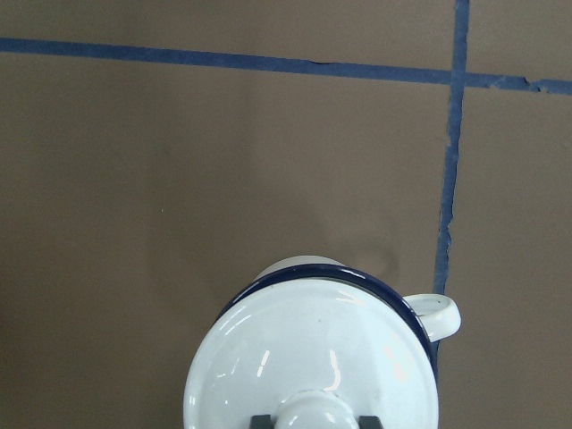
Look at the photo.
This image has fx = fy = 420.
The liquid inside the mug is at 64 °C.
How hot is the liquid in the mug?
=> The liquid in the mug is at 64 °C.
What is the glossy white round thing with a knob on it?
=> A lid
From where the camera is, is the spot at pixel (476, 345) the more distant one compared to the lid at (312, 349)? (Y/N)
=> Y
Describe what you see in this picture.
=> A white mug with a dark blue rim and a white knobbed lid sits on a brown surface crossed by blue lines.
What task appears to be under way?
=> The lid is being put on or taken off the mug.
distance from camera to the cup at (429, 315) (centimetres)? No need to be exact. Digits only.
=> 21
